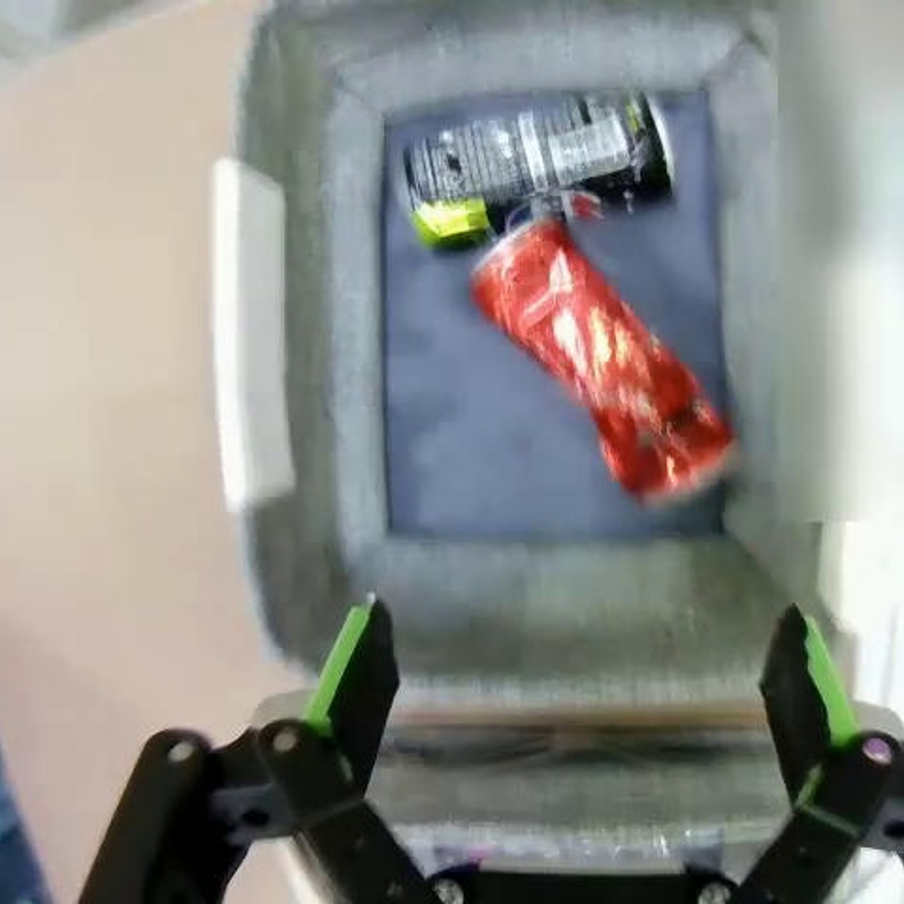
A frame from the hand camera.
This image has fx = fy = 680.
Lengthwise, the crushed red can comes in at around 12.8 cm.
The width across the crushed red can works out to 4.1 cm.
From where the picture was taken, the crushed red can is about 26.3 cm away.
